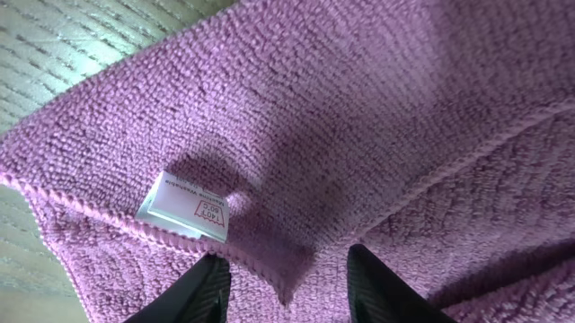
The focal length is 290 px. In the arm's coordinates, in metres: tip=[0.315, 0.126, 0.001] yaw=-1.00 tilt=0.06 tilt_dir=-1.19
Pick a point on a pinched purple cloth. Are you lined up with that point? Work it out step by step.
Pinched purple cloth: at (370, 116)
Spot straight below the gripper: (282, 243)
Gap right in the picture ~ 0.025 m
Gap up in the picture ~ 0.048 m
Picture right, in the arm's axes = (cos(yaw), sin(yaw)) = (cos(-1.00), sin(-1.00)) = (0.540, -0.841)
Picture up, in the arm's axes = (-sin(yaw), cos(yaw)) = (0.841, 0.540)
Move = gap right * picture right + gap up * picture up = 0.025 * (0.540, -0.841) + 0.048 * (0.841, 0.540) = (0.054, 0.005) m
New position = tip + move = (0.315, 0.126) + (0.054, 0.005) = (0.369, 0.131) m
Distance to move = sqrt(0.054**2 + 0.005**2) = 0.054 m
Lined up (within 0.02 m)? 0.054 >= 0.02, so no
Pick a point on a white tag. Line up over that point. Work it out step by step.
White tag: at (182, 207)
Spot straight below the gripper: (282, 243)
Gap right in the picture ~ -0.031 m
Gap up in the picture ~ 0.022 m
Picture right, in the arm's axes = (cos(yaw), sin(yaw)) = (cos(-1.00), sin(-1.00)) = (0.540, -0.841)
Picture up, in the arm's axes = (-sin(yaw), cos(yaw)) = (0.841, 0.540)
Move = gap right * picture right + gap up * picture up = -0.031 * (0.540, -0.841) + 0.022 * (0.841, 0.540) = (0.002, 0.038) m
New position = tip + move = (0.315, 0.126) + (0.002, 0.038) = (0.317, 0.164) m
Distance to move = sqrt(0.002**2 + 0.038**2) = 0.038 m
Lined up already (within 0.02 m)? 0.038 >= 0.02, so no
